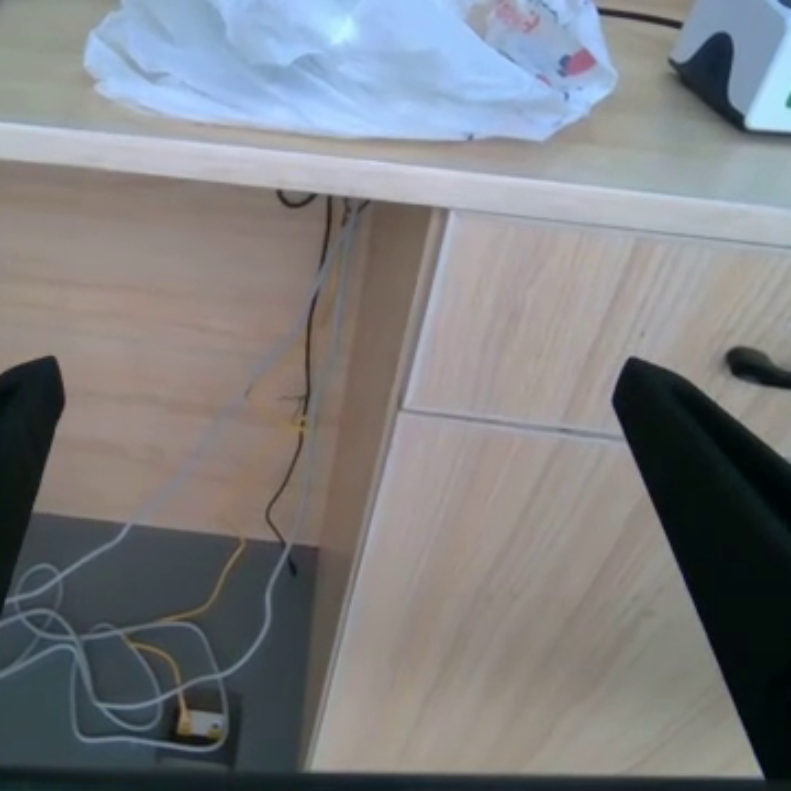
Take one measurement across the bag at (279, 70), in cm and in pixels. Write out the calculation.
True span ≈ 26.2 cm
Opposite edges: (86, 70), (616, 70)
Apparent span = 616 − 86 = 530 px
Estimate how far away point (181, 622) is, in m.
1.165
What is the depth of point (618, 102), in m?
0.397
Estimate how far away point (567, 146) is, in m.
0.346
